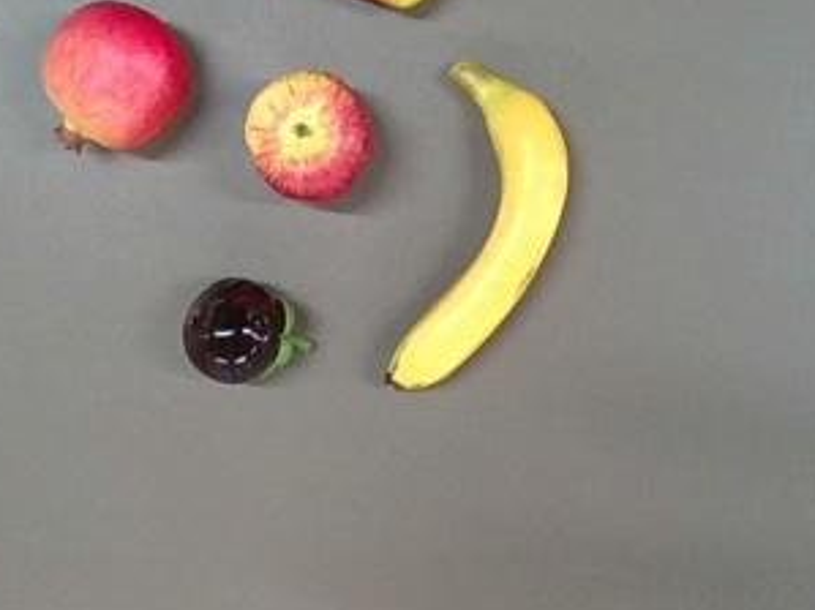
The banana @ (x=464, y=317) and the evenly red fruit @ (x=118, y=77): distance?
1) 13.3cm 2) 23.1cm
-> 2) 23.1cm
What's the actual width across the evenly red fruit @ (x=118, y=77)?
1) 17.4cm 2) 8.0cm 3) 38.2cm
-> 2) 8.0cm
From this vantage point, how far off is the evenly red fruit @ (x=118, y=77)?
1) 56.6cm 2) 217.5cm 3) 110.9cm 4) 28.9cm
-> 1) 56.6cm
